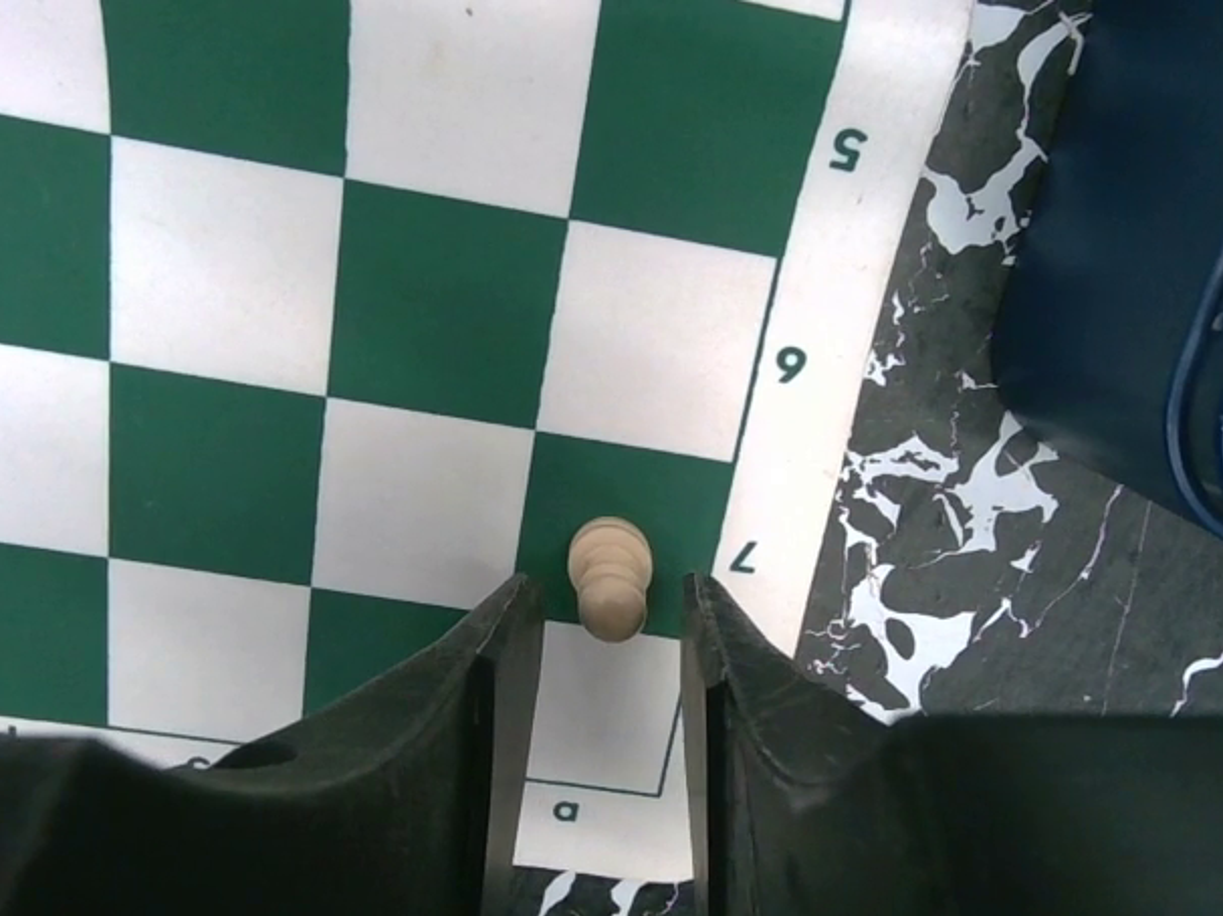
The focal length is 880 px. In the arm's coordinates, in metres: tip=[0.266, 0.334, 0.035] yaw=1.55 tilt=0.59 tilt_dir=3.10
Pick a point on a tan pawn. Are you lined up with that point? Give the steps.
Tan pawn: at (610, 545)
Going straight down, the gripper lands at: (605, 596)
Gap right in the image: about 0.001 m
Gap up in the image: about 0.006 m
Image right, in the arm's axes = (cos(yaw), sin(yaw)) = (cos(1.55), sin(1.55)) = (0.021, 1.000)
Image up, in the arm's axes = (-sin(yaw), cos(yaw)) = (-1.000, 0.021)
Move = gap right * image right + gap up * image up = 0.001 * (0.021, 1.000) + 0.006 * (-1.000, 0.021) = (-0.006, 0.001) m
Goal = tip + move = (0.266, 0.334) + (-0.006, 0.001) = (0.260, 0.335) m
Distance to move = sqrt((-0.006)^2 + 0.001^2) = 0.006 m
Lined up (within 0.02 m)? 0.006 < 0.02, so yes
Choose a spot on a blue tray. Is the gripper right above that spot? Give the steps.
Blue tray: at (1211, 293)
Going straight down, the gripper lands at: (605, 596)
Gap right in the image: about 0.074 m
Gap up in the image: about 0.053 m
Image right, in the arm's axes = (cos(yaw), sin(yaw)) = (cos(1.55), sin(1.55)) = (0.021, 1.000)
Image up, in the arm's axes = (-sin(yaw), cos(yaw)) = (-1.000, 0.021)
Move = gap right * image right + gap up * image up = 0.074 * (0.021, 1.000) + 0.053 * (-1.000, 0.021) = (-0.051, 0.075) m
Goal = tip + move = (0.266, 0.334) + (-0.051, 0.075) = (0.215, 0.409) m
Distance to move = sqrt((-0.051)^2 + 0.075^2) = 0.091 m
Lined up (within 0.02 m)? 0.091 >= 0.02, so no
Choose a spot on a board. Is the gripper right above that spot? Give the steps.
Board: at (313, 291)
Going straight down, the gripper lands at: (605, 596)
Gap right in the image: about -0.049 m
Gap up in the image: about 0.050 m
Image right, in the arm's axes = (cos(yaw), sin(yaw)) = (cos(1.55), sin(1.55)) = (0.021, 1.000)
Image up, in the arm's axes = (-sin(yaw), cos(yaw)) = (-1.000, 0.021)
Move = gap right * image right + gap up * image up = -0.049 * (0.021, 1.000) + 0.050 * (-1.000, 0.021) = (-0.051, -0.048) m
Goal = tip + move = (0.266, 0.334) + (-0.051, -0.048) = (0.215, 0.286) m
Distance to move = sqrt((-0.051)^2 + (-0.048)^2) = 0.070 m
Lined up (within 0.02 m)? 0.070 >= 0.02, so no
